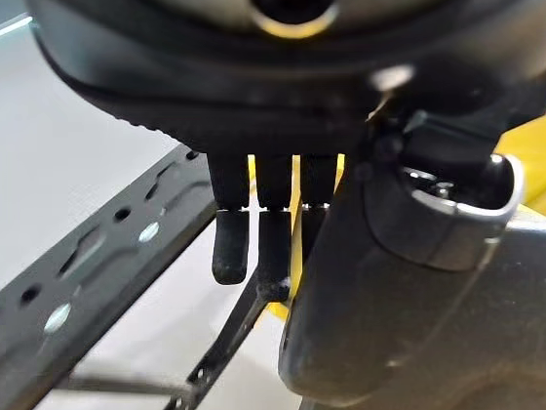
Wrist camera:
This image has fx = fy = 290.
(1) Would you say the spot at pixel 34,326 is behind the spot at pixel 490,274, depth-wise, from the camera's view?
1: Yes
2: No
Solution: 1
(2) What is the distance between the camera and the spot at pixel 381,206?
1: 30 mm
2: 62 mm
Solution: 2
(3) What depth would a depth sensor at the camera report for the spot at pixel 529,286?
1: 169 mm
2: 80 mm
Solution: 2
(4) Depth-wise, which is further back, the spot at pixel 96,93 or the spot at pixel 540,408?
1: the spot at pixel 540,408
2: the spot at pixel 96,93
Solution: 1
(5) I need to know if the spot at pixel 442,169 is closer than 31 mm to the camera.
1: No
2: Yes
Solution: 1
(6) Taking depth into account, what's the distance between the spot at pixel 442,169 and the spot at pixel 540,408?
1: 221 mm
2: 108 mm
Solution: 2
